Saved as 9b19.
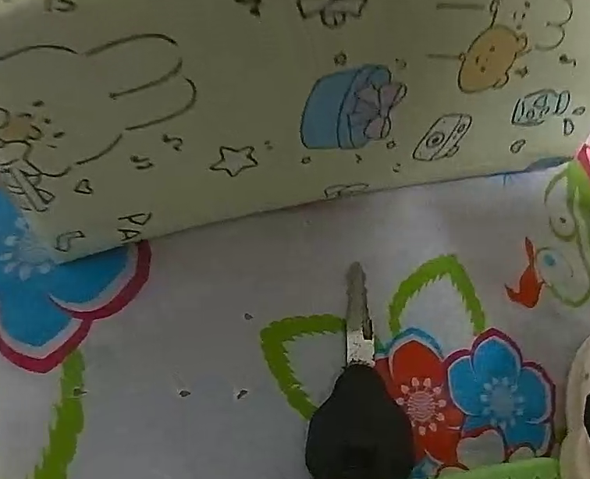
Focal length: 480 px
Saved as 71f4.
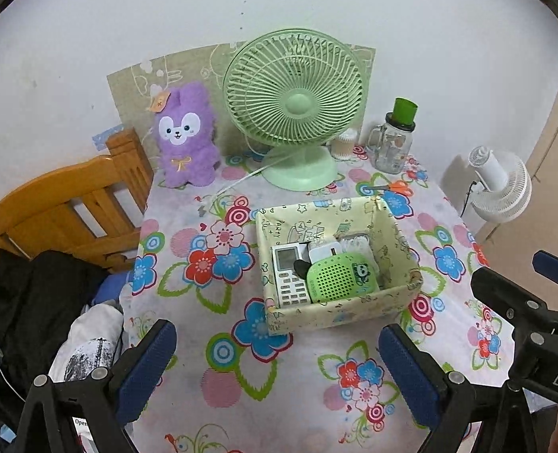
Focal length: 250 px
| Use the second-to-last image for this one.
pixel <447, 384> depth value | 13.8 cm |
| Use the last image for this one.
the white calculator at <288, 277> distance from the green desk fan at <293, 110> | 24.1 cm |
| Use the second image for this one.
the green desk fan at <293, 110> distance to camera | 32.2 cm |
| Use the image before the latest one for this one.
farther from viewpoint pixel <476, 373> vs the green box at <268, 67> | Pixel <476, 373> |
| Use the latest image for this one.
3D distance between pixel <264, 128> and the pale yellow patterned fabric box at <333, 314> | 28.5 cm |
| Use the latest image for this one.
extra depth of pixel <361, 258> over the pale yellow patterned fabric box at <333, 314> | 5.0 cm |
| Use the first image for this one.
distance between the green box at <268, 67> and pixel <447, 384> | 10.3 cm |
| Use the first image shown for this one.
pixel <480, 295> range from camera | 15.5 cm |
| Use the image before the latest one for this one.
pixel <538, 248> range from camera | 16.9 cm |
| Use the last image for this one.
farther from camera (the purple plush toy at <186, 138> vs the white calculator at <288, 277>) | The purple plush toy |
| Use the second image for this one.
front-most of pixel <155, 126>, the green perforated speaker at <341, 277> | The green perforated speaker at <341, 277> |
